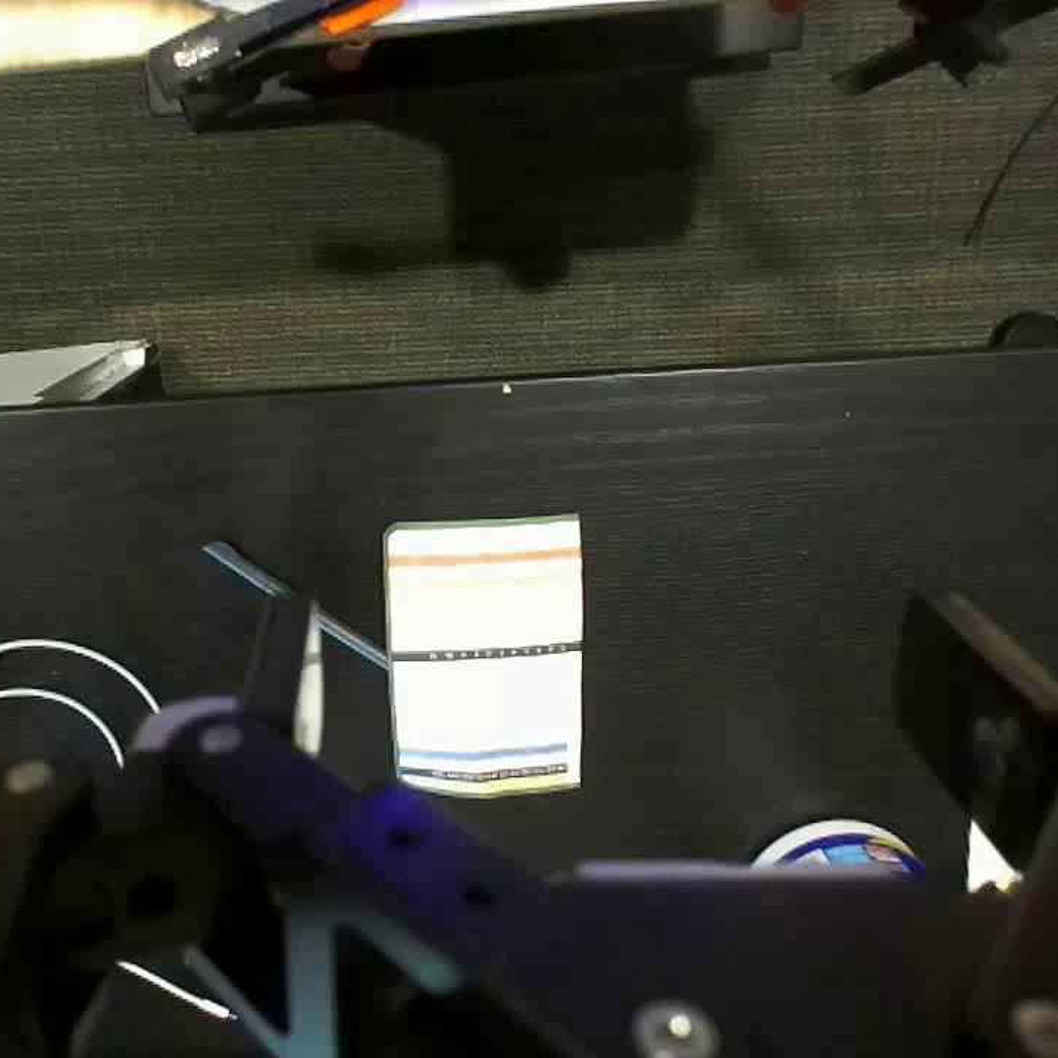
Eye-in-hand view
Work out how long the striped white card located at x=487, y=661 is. about 15.5 cm
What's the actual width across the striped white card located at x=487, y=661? about 10.3 cm
